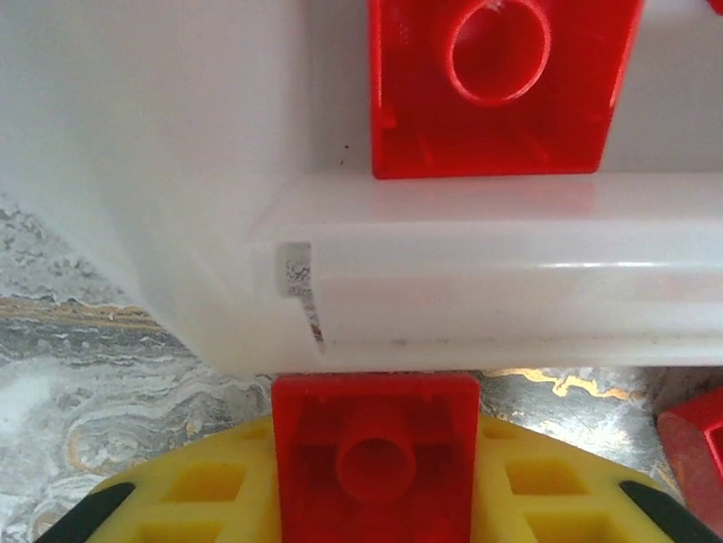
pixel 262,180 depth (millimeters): 84
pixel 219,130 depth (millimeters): 82
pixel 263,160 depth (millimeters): 83
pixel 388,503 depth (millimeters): 68
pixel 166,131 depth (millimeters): 82
